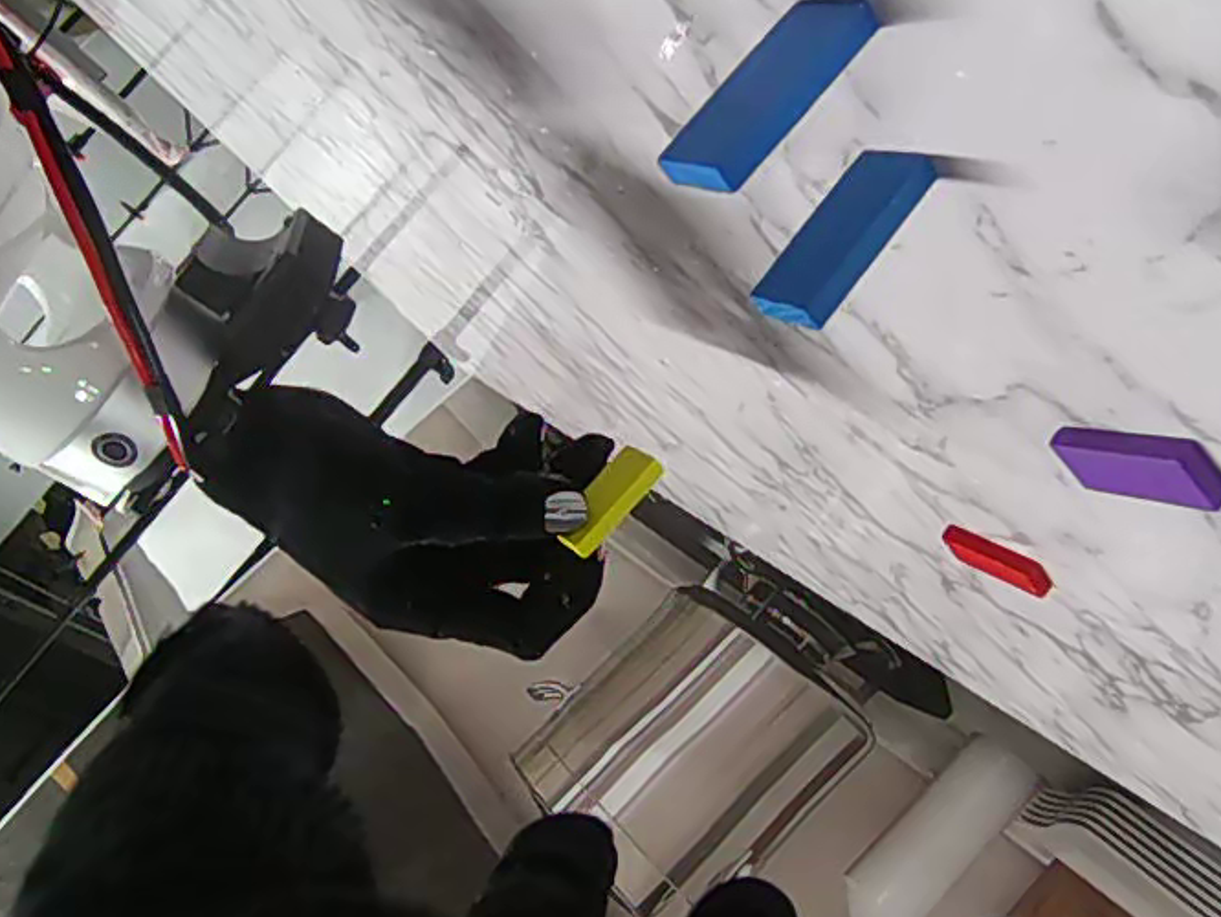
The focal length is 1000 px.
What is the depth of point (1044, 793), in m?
0.694
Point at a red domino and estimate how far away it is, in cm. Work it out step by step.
Pixel: (1007, 565)
Opposite edges: (942, 535), (1051, 585)
Span in the image = sqrt((1051 - 942)^2 + (585 - 535)^2) = 120 px
Real span ≈ 4.6 cm
Distance = focal length * real span / span in the image = 1000 * 4.6 / 120 = 38.3 cm
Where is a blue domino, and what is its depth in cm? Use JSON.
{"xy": [820, 33], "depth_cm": 18.7}
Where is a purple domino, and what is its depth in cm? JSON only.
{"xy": [1122, 464], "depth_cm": 25.3}
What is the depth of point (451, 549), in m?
0.359
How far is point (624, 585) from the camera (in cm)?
101.9
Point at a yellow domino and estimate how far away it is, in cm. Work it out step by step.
Pixel: (616, 483)
Opposite edges: (570, 547), (646, 455)
Span in the image = sqrt((646 - 570)^2 + (547 - 455)^2) = 119 px
Real span ≈ 4.3 cm
Distance = focal length * real span / span in the image = 1000 * 4.3 / 119 = 36.1 cm
